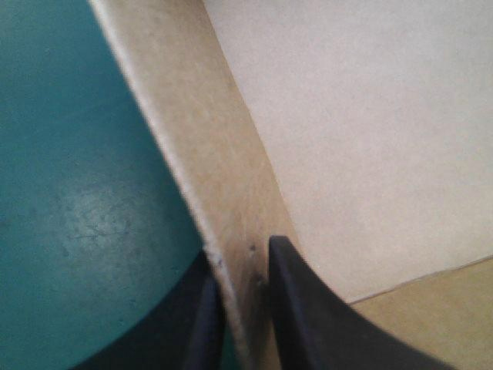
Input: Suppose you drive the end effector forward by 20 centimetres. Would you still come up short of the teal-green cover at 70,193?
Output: no
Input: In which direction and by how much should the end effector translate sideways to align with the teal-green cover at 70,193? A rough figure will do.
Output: left: 9 centimetres
